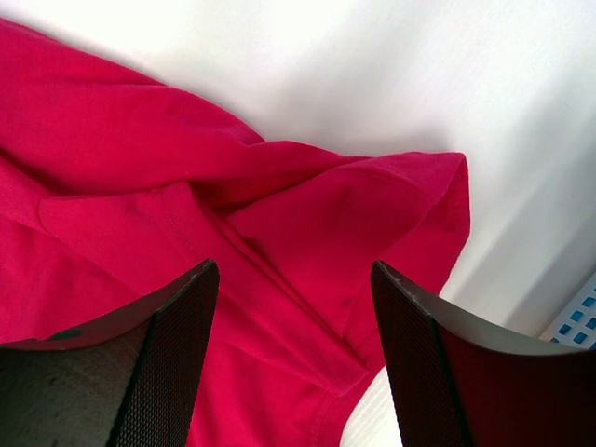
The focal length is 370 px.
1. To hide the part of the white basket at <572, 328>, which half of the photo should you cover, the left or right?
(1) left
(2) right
(2)
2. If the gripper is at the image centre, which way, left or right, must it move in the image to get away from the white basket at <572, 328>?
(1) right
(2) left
(2)
